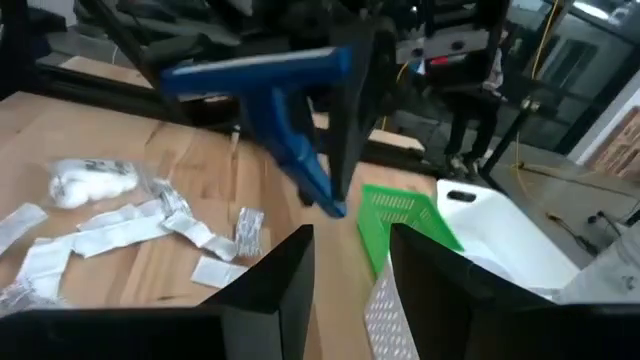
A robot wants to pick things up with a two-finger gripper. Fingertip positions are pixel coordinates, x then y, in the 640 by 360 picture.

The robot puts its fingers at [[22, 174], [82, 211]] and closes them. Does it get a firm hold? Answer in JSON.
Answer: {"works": false, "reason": "slips"}

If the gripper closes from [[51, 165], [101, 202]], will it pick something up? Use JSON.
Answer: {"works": true}

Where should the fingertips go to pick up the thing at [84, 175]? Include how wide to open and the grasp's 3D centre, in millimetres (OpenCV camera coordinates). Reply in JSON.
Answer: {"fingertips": [[52, 166], [117, 198]], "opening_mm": 85, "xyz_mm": [-264, 2, 351]}

